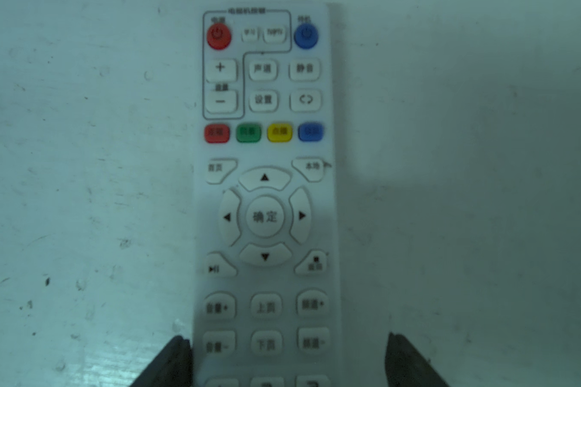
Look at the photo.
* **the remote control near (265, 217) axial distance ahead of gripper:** 1.7 centimeters
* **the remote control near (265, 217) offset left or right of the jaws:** left: 0.7 centimeters
